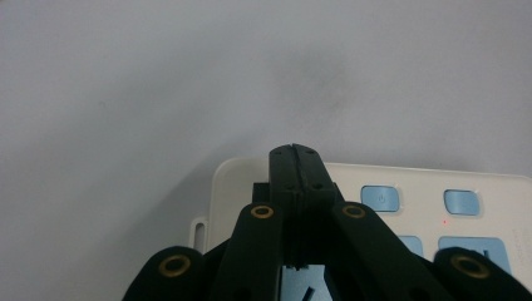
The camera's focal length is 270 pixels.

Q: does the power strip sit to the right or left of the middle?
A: Right.
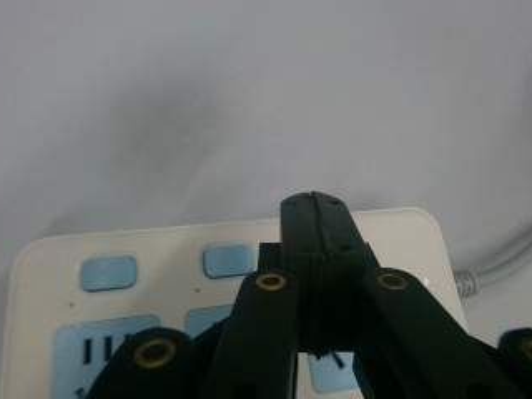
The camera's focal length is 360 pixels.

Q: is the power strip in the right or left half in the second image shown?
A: Left.
